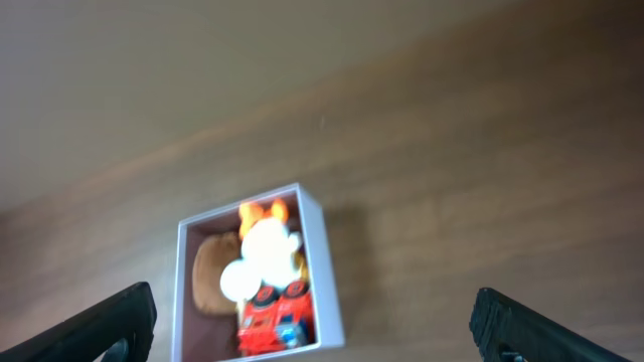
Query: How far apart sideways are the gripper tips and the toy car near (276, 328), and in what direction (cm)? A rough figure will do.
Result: left 5
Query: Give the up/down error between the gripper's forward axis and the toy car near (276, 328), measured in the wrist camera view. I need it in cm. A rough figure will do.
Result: down 23
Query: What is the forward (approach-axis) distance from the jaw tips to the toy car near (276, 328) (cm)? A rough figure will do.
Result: 19
